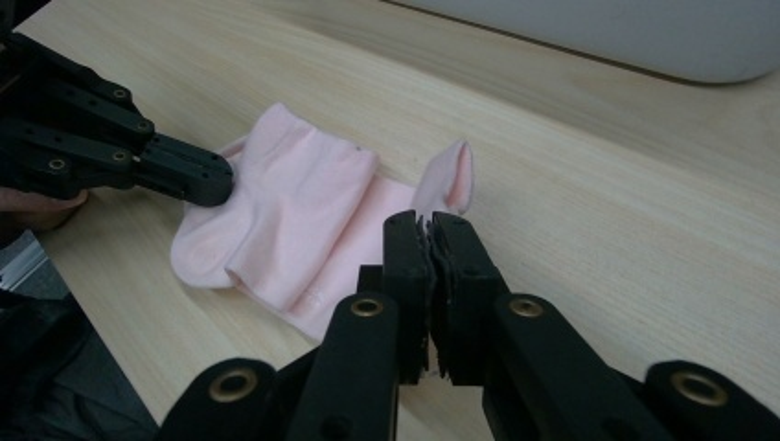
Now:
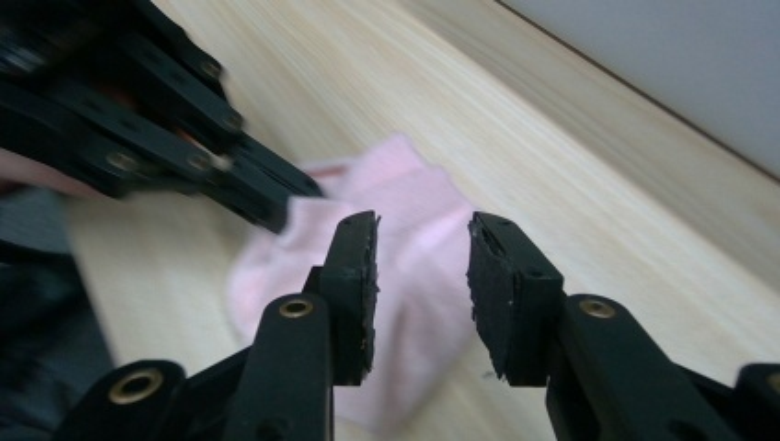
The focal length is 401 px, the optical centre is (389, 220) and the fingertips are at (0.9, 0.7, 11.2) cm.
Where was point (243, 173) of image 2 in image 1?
[157, 158]
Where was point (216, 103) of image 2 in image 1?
[129, 116]
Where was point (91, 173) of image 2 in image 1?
[39, 181]
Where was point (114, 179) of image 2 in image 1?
[57, 178]
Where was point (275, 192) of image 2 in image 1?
[186, 167]
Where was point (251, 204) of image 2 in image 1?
[170, 181]
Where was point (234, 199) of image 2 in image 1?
[154, 178]
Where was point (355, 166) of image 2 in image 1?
[250, 137]
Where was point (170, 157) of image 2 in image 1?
[96, 156]
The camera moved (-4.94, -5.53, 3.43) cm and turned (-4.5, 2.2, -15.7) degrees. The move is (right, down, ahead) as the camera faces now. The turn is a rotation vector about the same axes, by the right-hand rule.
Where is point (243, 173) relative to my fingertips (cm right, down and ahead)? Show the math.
Same point in image 1: (157, 158)
Lens distortion: small
Without the rotation = (157, 158) rotated by (4.5, -2.2, 15.7) degrees = (162, 58)
Parallax in y = 58 − 173 = -115 px
Pixels from centre = 58 − 220 = -162 px
Depth = (focal length × move down − pixels from centre × move ahead) ÷ parallax = (401 × (-5.53) − (-162) × 3.43) ÷ (-115) = (-2217.53 − (-555.66)) ÷ (-115) = -1661.87 ÷ (-115) = 14.5 cm
Right of the camera = (x − centre x) × depth ÷ focal length = (243 − 389) × 14.5 ÷ 401 = -5.3 cm
Down from the camera = (y − centre y) × depth ÷ focal length = (173 − 220) × 14.5 ÷ 401 = -1.7 cm
Offset = (right, down, depth) − fingertips = (-5.3, -1.7, 14.5) − (0.9, 0.7, 11.2) = (-6.2, -2.4, 3.3) cm
Between the fingers? no
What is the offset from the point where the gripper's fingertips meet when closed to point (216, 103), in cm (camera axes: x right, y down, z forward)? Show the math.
Same point in image 1: (129, 116)
Lens distortion: small
Without the rotation = (129, 116) rotated by (4.5, -2.2, 15.7) degrees = (143, 6)
Parallax in y = 6 − 103 = -97 px
Pixels from centre = 6 − 220 = -214 px
Depth = (focal length × move down − pixels from centre × move ahead) ÷ parallax = (401 × (-5.53) − (-214) × 3.43) ÷ (-97) = (-2217.53 − (-734.02)) ÷ (-97) = -1483.51 ÷ (-97) = 15.3 cm
Right of the camera = (x − centre x) × depth ÷ focal length = (216 − 389) × 15.3 ÷ 401 = -6.6 cm
Down from the camera = (y − centre y) × depth ÷ focal length = (103 − 220) × 15.3 ÷ 401 = -4.5 cm
Offset = (right, down, depth) − fingertips = (-6.6, -4.5, 15.3) − (0.9, 0.7, 11.2) = (-7.5, -5.2, 4.1) cm
Between the fingers? no
